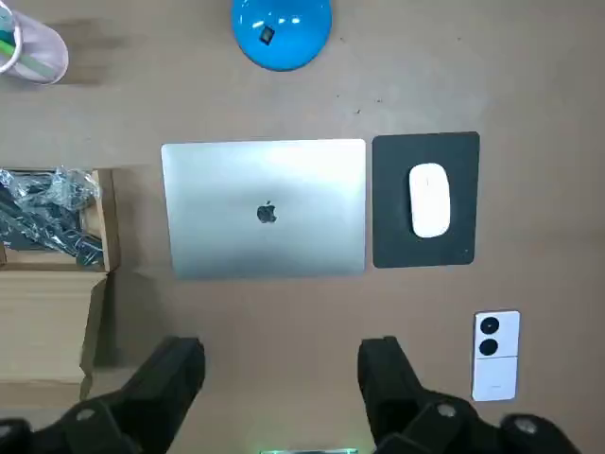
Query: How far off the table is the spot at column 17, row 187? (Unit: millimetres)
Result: 44mm.
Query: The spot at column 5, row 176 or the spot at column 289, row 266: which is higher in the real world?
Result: The spot at column 5, row 176.
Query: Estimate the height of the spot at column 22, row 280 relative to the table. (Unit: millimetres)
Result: 52mm.
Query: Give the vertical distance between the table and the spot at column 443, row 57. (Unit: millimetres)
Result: 0mm.
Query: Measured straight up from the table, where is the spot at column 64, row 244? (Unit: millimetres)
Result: 28mm.
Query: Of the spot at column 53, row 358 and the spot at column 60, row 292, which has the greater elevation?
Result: The spot at column 53, row 358.
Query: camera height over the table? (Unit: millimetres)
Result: 566mm.
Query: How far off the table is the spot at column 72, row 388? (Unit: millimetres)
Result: 113mm.
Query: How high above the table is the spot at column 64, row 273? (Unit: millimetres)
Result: 35mm.
